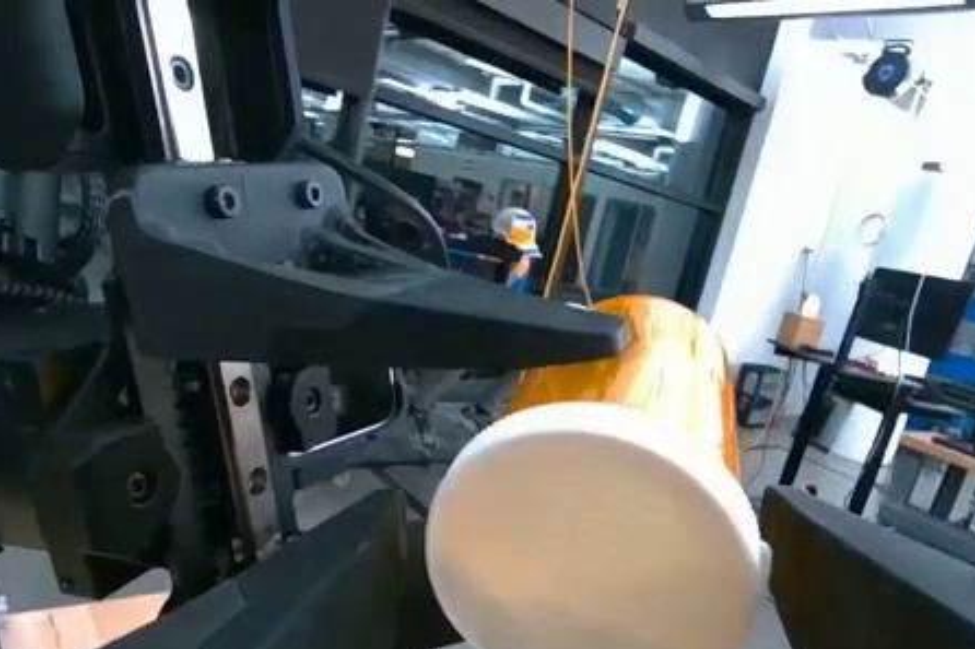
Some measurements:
**What's the depth of the white cap at (591, 556) in this frame?
A: 0.049 m
B: 0.094 m**
B: 0.094 m

